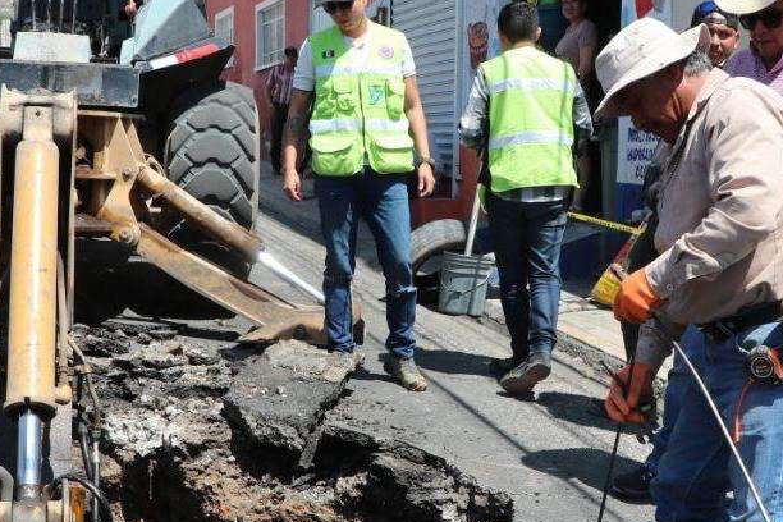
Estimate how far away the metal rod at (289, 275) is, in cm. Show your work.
Edge pixels: (257, 254), (324, 301)
Real size ≈ 41.4 cm
Size in the image = √((324 − 257)² + (301 − 254)²) = 82 px
Focal length ≈ 1230 px
Distance = focal length × real size / size in the image = 1230 × 41.4 / 82 = 621.0 cm
